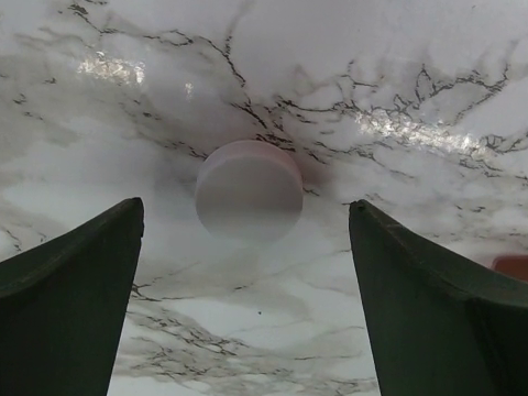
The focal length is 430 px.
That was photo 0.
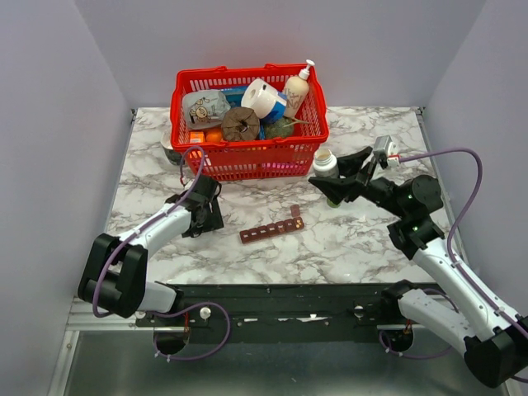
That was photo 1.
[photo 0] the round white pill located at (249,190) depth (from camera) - 152 mm
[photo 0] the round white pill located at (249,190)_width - 38 mm
